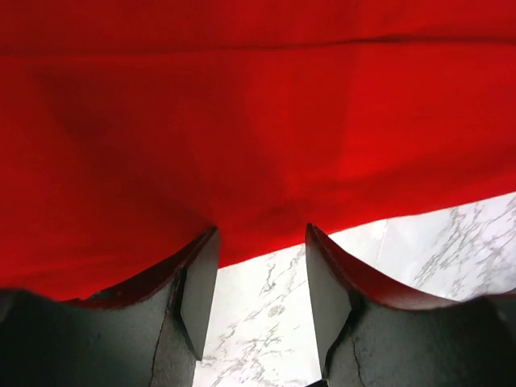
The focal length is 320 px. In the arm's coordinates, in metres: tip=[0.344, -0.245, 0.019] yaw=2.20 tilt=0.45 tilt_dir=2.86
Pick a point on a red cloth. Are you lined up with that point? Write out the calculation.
Red cloth: at (162, 120)
Going straight down, the gripper lands at: (253, 223)
Error right in the picture ≈ -0.033 m
Error up in the picture ≈ 0.058 m
Picture right, in the arm's axes = (cos(yaw), sin(yaw)) = (cos(2.20), sin(2.20)) = (-0.589, 0.808)
Picture up, in the arm's axes = (-sin(yaw), cos(yaw)) = (-0.808, -0.589)
Move = error right × picture right + error up × picture up = -0.033 × (-0.589, 0.808) + 0.058 × (-0.808, -0.589) = (-0.027, -0.061) m
Goal = tip + move = (0.344, -0.245) + (-0.027, -0.061) = (0.317, -0.306) m
Length of the move = √((-0.027)² + (-0.061)²) = 0.067 m
Lined up (within 0.02 m)? 0.067 ≥ 0.02, so no
